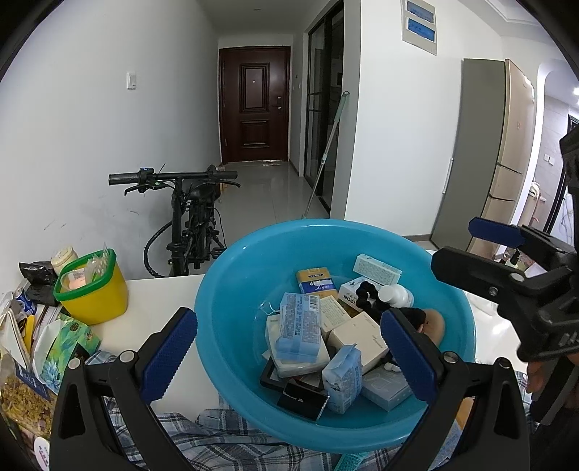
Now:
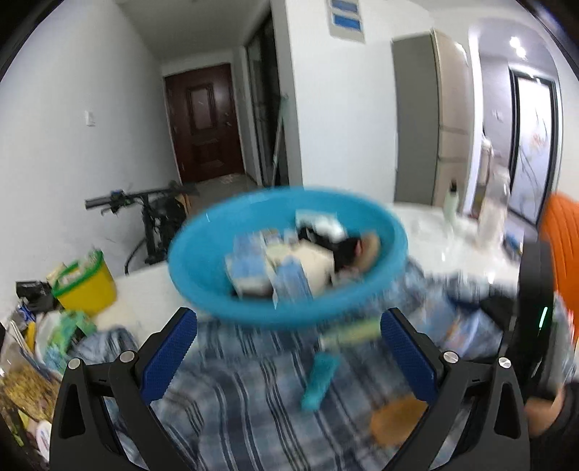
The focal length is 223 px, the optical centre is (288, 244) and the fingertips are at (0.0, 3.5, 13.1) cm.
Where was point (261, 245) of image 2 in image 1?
[315, 311]
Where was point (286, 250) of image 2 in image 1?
[342, 318]
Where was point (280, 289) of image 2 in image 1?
[332, 382]
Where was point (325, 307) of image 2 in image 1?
[386, 434]
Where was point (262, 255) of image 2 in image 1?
[316, 330]
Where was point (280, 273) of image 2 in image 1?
[335, 361]
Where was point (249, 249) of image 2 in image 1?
[301, 318]
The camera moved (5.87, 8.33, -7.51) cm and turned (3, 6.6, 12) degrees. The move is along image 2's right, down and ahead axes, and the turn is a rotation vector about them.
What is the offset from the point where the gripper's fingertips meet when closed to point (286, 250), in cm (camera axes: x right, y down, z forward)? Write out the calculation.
Same point in image 1: (342, 318)
Lens distortion: small
Without the rotation = (342, 318) rotated by (-3, -6.6, -12) degrees = (331, 319)
Parallax in y = 319 - 250 = 69 px
Pixels from centre = 319 - 244 = 75 px
Depth = (focal length × move down - pixels from centre × move ahead) / parallax = (223 × 8.33 - 75 × (-7.51)) / 69 = (1857.59 - (-563.25)) / 69 = 2420.84 / 69 = 35.1 cm
Right of the camera = (x - centre x) × depth / focal length = (286 - 288) × 35.1 / 223 = -0.3 cm
Down from the camera = (y - centre y) × depth / focal length = (250 - 244) × 35.1 / 223 = 0.9 cm
Offset = (right, down, depth) - fingertips = (-0.3, 0.9, 35.1) - (0.0, 3.5, 13.1) = (-0.3, -2.6, 22.0) cm
If I closed now, would that point be between the fingertips? no
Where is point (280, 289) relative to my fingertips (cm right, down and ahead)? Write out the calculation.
Same point in image 1: (332, 382)
Lens distortion: too large to triangulate
Depth ≈ 25.5 cm
Right of the camera = (x - centre x) × depth / focal length = (280 - 288) × 25.5 / 223 = -0.9 cm
Down from the camera = (y - centre y) × depth / focal length = (289 - 244) × 25.5 / 223 = 5.1 cm
Offset = (right, down, depth) - fingertips = (-0.9, 5.1, 25.5) - (0.0, 3.5, 13.1) = (-0.9, 1.6, 12.4) cm
If I closed now, would that point be between the fingertips? no
